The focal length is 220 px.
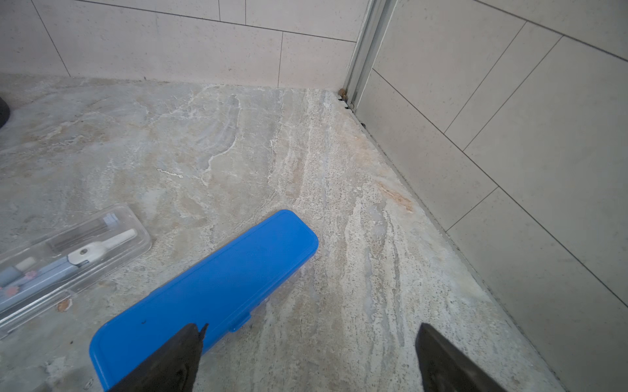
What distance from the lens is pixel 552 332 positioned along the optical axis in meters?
0.23

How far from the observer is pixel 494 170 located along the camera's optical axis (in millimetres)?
261

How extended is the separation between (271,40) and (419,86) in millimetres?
251

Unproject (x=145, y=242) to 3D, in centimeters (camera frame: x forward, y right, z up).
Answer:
(17.1, -12.5, -2.8)

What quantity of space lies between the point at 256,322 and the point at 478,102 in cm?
33.3

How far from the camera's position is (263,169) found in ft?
0.86

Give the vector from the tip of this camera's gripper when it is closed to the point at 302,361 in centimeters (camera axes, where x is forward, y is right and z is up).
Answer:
(5.8, -0.3, -5.1)

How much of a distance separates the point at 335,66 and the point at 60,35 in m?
0.41

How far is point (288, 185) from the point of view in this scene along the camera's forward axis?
25.5cm

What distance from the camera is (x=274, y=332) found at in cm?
16.1

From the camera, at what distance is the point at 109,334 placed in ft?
0.42

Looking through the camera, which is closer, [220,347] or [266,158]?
[220,347]

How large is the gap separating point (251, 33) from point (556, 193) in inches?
17.30

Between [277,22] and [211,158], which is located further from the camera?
[277,22]

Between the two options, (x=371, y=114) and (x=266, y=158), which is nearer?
(x=266, y=158)

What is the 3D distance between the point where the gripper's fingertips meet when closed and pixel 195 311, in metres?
0.09

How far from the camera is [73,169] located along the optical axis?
0.21 meters

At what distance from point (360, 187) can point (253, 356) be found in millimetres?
201

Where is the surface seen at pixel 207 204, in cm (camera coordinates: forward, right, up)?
(21.6, -9.7, -0.1)

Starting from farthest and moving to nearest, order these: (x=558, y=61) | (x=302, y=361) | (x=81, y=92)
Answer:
(x=81, y=92), (x=558, y=61), (x=302, y=361)

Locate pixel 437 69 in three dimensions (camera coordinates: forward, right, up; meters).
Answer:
(0.309, 0.185, 0.177)

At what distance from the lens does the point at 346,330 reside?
17.1cm

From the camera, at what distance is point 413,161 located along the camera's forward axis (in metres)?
0.37

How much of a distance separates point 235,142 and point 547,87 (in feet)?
1.09

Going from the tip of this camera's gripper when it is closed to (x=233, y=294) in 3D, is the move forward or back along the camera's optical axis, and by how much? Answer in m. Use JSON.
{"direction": "forward", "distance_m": 0.060}

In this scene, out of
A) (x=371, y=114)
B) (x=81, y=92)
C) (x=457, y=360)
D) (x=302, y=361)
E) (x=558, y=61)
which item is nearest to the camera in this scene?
(x=457, y=360)

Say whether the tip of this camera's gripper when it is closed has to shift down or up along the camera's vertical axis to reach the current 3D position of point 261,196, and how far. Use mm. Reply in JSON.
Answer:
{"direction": "up", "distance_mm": 58}
